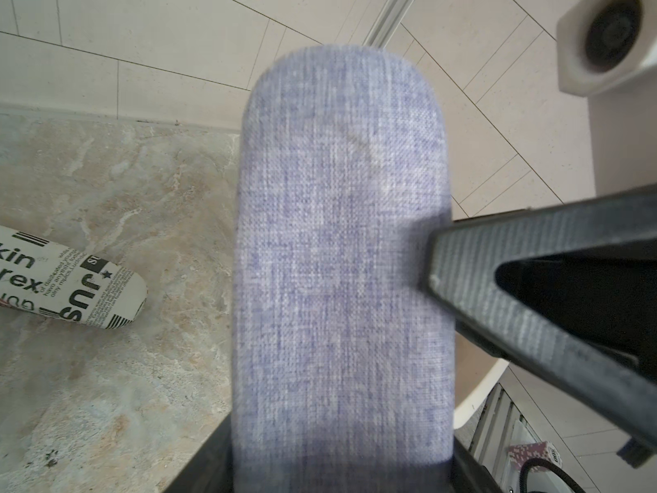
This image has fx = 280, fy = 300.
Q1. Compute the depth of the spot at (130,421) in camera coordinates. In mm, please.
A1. The camera is 249 millimetres from the spot at (130,421).

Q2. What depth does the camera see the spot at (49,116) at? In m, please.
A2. Its depth is about 0.374 metres.

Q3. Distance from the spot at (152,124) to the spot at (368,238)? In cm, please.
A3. Around 53.2 centimetres, point to point.

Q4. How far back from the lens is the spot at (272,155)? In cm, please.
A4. The camera is 6.6 centimetres from the spot at (272,155).

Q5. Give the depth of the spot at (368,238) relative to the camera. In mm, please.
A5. Looks like 66 millimetres.

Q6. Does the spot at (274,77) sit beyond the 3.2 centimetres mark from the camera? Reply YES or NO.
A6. YES

